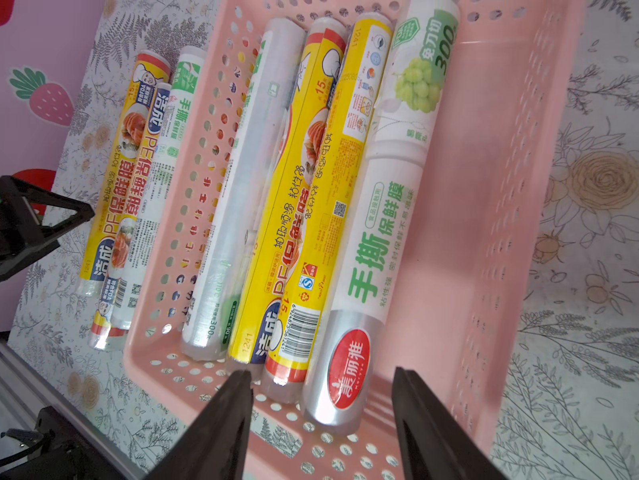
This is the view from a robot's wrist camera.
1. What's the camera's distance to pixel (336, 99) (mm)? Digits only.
228
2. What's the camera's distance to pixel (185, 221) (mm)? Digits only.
246
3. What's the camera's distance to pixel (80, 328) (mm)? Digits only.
391
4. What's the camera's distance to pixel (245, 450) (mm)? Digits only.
85
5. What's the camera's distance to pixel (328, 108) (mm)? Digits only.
245
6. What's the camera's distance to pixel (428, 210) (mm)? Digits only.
223
